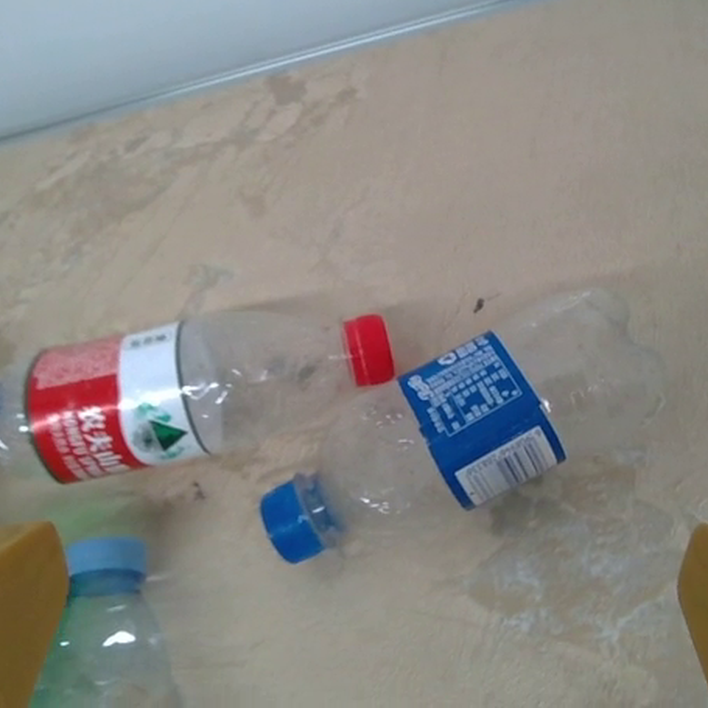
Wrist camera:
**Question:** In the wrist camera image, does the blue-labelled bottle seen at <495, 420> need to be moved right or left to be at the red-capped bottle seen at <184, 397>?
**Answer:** left

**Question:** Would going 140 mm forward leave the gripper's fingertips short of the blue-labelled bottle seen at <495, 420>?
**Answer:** no

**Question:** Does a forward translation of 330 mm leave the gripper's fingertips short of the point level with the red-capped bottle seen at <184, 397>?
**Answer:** no

